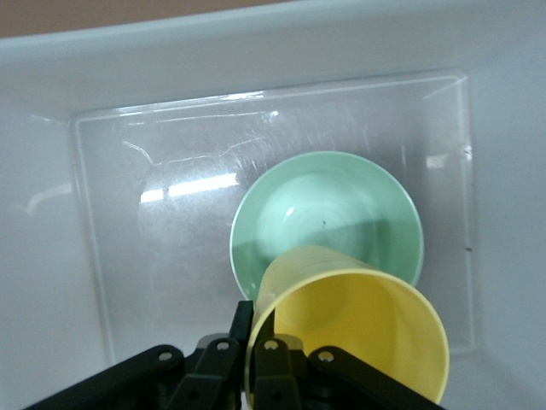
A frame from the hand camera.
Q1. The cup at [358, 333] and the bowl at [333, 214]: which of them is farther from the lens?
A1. the bowl

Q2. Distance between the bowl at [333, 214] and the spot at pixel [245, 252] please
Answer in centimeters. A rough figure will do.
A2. 7 cm

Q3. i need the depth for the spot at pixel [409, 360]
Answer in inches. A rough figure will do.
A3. 6 in

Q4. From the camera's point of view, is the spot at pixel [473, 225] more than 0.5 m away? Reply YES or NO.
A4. NO

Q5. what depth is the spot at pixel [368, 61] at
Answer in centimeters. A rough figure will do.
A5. 21 cm

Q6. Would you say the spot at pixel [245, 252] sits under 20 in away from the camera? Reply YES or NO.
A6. YES

